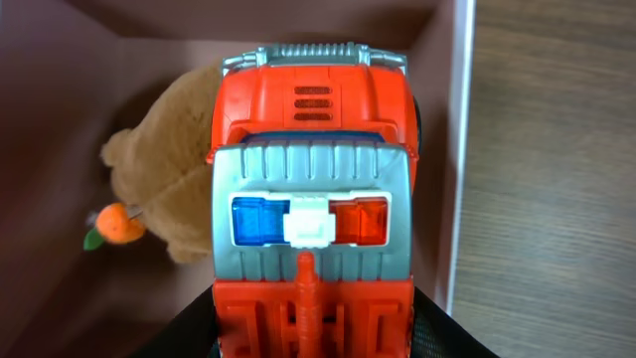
The straight-line distance between the surface at x=508, y=130 and the surface at x=134, y=292 is 26.5 centimeters.
Relative to the camera, the surface at x=532, y=97 sits at a depth of 20.1 centimeters.
From the lens, the surface at x=148, y=334 is about 21.3 centimeters away.
Comparing how far the surface at x=367, y=118 and the surface at x=468, y=255 are from the camera, the nearer is the surface at x=367, y=118.
The surface at x=367, y=118 and the surface at x=468, y=255 are 17.0 centimeters apart.
